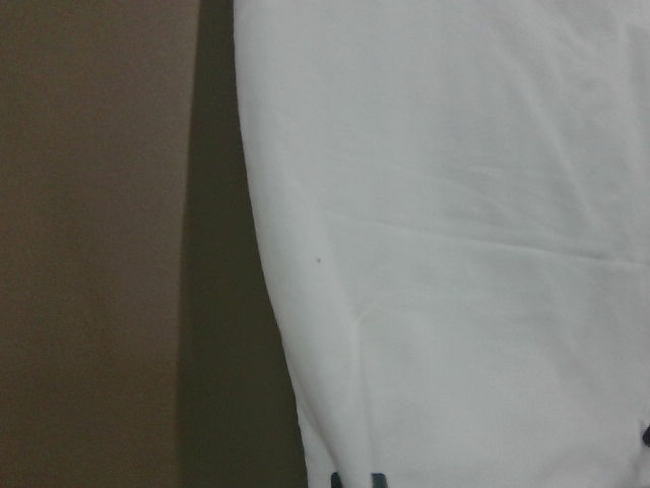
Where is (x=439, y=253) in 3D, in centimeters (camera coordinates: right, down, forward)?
(5.1, 0.3, 21.3)

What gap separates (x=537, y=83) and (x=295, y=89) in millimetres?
152

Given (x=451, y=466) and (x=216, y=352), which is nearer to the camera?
(x=216, y=352)

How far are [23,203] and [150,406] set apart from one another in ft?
0.236

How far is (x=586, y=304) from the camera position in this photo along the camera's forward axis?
0.854 feet

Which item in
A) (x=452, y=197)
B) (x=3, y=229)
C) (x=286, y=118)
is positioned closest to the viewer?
(x=3, y=229)

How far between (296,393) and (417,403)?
63 millimetres

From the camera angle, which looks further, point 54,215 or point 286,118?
point 286,118

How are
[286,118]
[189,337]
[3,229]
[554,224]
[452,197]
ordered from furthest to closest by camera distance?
[554,224], [452,197], [286,118], [189,337], [3,229]

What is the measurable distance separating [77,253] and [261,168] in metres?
0.067

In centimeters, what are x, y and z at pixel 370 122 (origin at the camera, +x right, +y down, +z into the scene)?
(1.9, -5.3, 20.2)

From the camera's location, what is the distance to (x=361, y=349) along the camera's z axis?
0.186 m

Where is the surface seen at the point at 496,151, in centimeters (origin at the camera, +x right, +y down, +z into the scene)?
(8.6, -4.8, 23.7)

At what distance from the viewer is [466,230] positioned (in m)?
0.222

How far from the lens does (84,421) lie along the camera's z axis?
140 millimetres

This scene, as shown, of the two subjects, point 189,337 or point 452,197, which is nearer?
point 189,337

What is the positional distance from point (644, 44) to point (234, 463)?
370 mm

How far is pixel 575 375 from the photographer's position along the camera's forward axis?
0.249 m

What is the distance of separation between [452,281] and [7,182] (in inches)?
6.78

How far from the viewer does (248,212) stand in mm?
172

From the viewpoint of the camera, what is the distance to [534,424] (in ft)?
0.753

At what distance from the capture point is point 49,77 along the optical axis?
0.475 ft

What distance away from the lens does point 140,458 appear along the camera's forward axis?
14.6 cm
